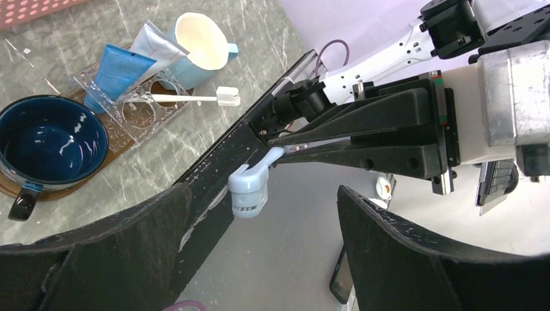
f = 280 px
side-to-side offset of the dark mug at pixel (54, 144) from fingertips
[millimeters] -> 255 millimeters left.
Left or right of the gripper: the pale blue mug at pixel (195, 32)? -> Left.
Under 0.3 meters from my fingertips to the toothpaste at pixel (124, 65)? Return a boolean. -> True
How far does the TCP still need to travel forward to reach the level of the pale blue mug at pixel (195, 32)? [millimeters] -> Approx. 292 millimeters.
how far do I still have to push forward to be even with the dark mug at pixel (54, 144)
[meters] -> Approx. 0.135 meters.
